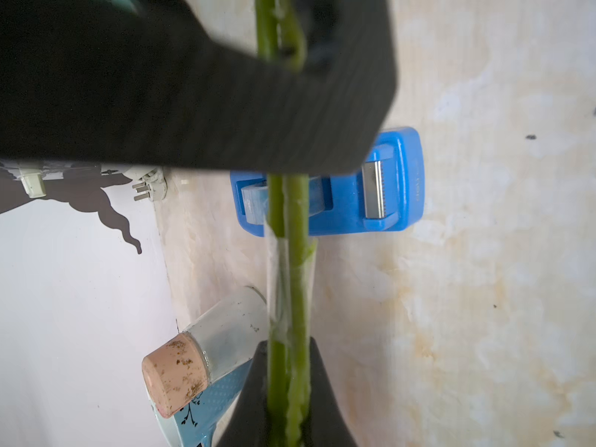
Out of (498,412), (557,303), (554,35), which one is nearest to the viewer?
(554,35)

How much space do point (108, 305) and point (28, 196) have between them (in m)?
0.20

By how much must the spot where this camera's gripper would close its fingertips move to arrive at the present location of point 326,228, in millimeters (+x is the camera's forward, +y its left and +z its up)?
(57, -23, 44)

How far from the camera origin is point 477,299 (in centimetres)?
14.6

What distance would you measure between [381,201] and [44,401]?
0.55 m

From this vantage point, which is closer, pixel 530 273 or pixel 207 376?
pixel 530 273

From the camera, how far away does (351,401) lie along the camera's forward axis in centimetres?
22.6

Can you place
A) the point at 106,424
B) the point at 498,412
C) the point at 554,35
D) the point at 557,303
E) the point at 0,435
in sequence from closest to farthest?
the point at 554,35 → the point at 557,303 → the point at 498,412 → the point at 0,435 → the point at 106,424

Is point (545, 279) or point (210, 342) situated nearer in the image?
point (545, 279)

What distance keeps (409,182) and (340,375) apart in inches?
6.83

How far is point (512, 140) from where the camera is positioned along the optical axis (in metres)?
0.12

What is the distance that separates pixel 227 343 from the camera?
0.23 meters

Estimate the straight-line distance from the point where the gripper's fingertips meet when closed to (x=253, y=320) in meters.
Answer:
0.16

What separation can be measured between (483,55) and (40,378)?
1.973ft

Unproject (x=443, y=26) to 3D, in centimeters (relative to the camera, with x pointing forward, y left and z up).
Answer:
(12.3, -7.0, 9.0)

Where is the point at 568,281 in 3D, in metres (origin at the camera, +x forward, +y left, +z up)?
(0.122, -0.121, -0.024)

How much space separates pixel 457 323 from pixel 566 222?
2.81 inches

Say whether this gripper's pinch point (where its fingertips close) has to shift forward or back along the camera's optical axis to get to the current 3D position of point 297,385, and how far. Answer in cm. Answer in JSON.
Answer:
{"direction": "back", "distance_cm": 3.7}

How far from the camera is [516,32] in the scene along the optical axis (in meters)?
0.11

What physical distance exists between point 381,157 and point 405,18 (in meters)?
0.08

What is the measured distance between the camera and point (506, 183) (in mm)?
125

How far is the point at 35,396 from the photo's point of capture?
13.92 inches

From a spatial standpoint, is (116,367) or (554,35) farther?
(116,367)

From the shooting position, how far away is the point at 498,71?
0.12m

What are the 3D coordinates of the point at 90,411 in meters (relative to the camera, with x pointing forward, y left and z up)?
(0.409, 0.351, -0.297)

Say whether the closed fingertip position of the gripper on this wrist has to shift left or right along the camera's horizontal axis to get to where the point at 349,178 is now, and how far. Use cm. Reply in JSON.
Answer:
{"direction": "right", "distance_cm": 3.4}

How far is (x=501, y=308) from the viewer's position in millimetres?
140
